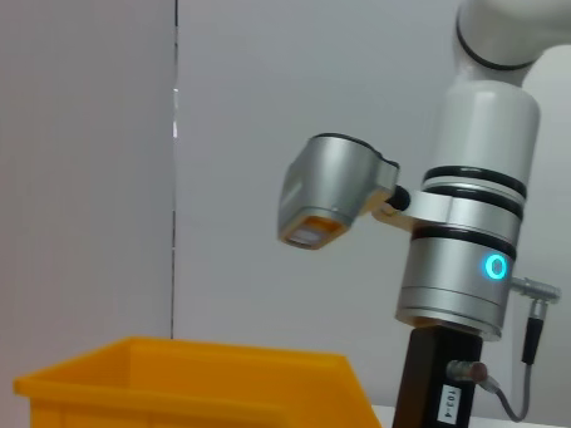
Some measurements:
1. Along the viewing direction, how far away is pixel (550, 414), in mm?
2595mm
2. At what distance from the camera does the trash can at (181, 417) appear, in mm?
463mm
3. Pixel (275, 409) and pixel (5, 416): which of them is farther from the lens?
pixel (5, 416)
